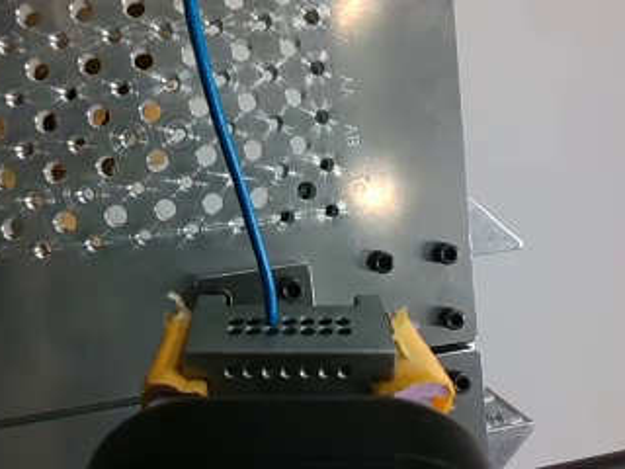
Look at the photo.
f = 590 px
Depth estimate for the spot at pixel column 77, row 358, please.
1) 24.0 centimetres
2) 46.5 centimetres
1)

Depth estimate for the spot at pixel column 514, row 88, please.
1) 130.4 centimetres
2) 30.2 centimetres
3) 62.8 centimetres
2)

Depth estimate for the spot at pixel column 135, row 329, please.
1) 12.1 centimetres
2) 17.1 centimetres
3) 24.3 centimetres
3)

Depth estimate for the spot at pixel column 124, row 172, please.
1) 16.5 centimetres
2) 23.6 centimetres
2)

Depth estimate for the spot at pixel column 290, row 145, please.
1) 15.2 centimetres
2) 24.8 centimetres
2)

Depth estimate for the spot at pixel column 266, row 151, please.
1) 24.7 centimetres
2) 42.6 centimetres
1)

